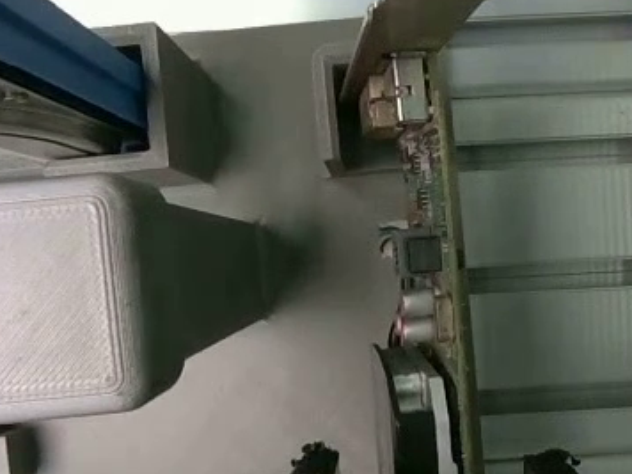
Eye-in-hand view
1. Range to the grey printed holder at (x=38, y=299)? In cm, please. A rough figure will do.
8
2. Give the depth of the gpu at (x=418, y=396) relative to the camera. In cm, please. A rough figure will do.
14
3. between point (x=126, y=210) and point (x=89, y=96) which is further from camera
point (x=89, y=96)
